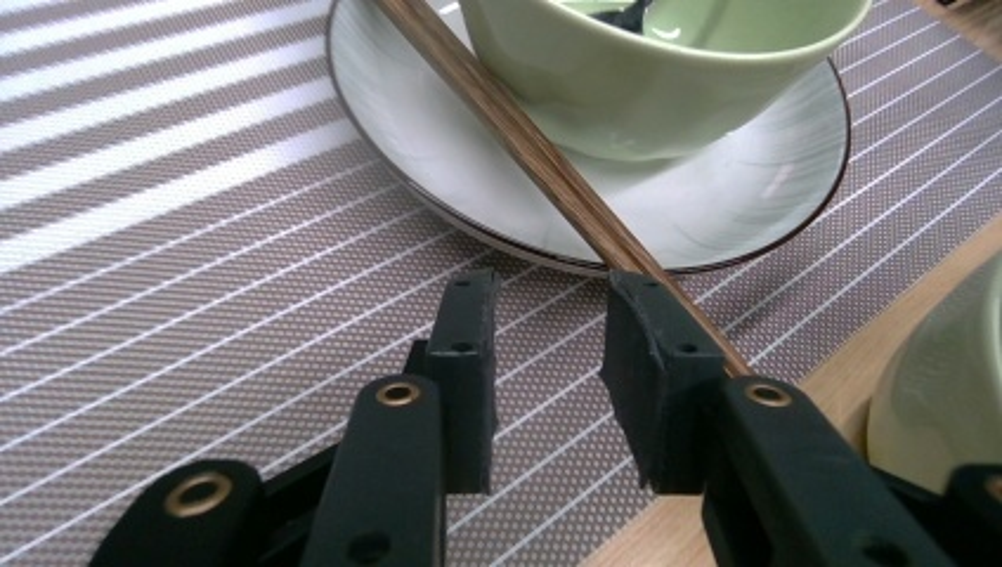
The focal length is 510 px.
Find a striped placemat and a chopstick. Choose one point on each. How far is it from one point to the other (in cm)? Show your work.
Striped placemat: at (228, 261), depth ~ 15.6 cm
Chopstick: at (554, 176), depth ~ 13.7 cm
Gap across the image ~ 10.0 cm
Depth gap = 15.6 - 13.7 = 1.9 cm
Total distance = sqrt(gap across the image**2 + depth gap**2) = sqrt(10.0**2 + 1.9**2) = 10.2 cm
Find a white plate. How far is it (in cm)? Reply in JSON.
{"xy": [712, 206], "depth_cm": 17.8}
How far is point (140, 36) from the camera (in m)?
0.19
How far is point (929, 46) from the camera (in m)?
0.26
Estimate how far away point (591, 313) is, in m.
0.16
